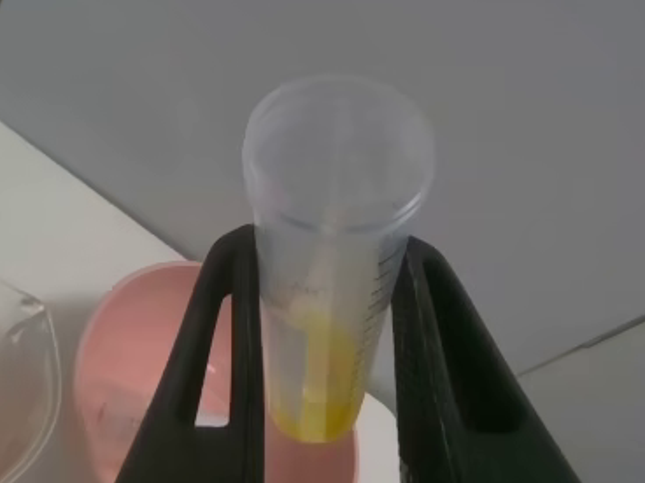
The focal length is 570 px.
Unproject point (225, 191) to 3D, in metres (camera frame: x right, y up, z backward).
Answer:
(-0.060, 0.030, -0.348)

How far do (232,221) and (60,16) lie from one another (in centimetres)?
14.8

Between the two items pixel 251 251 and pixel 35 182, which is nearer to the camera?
pixel 251 251

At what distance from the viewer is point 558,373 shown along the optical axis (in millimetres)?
395

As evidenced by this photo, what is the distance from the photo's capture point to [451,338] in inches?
3.80

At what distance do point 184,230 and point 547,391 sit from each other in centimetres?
27.4

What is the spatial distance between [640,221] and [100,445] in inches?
11.51

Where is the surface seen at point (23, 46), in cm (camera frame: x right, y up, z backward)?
(-16.8, 11.0, -31.2)

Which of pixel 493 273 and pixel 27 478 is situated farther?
pixel 493 273

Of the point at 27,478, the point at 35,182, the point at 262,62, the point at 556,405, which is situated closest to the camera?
the point at 27,478

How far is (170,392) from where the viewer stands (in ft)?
0.276

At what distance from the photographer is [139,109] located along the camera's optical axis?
32.3cm

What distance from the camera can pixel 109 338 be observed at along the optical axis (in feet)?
0.819

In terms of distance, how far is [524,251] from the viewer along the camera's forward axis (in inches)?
13.46

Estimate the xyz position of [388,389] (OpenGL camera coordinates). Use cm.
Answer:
(5.0, -11.5, -44.0)

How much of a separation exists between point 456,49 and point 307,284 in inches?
8.09

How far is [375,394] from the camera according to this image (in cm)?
44.8

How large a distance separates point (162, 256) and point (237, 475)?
314 millimetres

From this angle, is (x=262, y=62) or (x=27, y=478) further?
(x=262, y=62)

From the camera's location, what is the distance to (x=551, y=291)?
35.7 cm

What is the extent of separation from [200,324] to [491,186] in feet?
0.827

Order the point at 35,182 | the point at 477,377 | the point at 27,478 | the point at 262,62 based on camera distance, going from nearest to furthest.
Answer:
1. the point at 477,377
2. the point at 27,478
3. the point at 262,62
4. the point at 35,182

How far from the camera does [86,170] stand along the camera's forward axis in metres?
0.355
